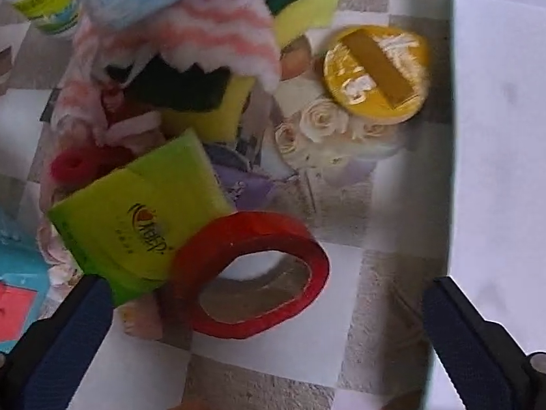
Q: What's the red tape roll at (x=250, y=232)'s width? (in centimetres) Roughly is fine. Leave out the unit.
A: 5
